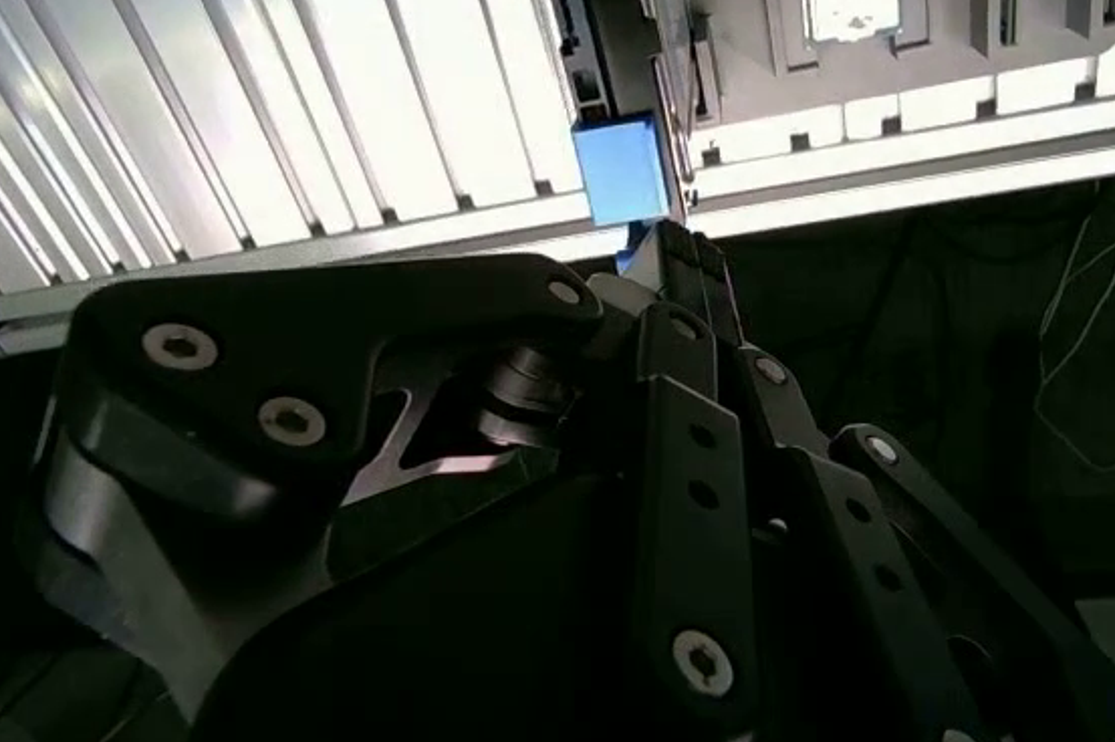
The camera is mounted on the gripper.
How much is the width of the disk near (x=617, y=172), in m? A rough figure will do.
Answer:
0.02 m.
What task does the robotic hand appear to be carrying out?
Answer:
Gripping or handling a small blue object
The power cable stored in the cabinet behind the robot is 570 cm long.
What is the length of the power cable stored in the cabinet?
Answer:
The power cable stored in the cabinet is 570 cm long.
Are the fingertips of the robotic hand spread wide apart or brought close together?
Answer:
Close together
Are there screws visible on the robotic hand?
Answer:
Yes, several screws are visible on the robotic hand.
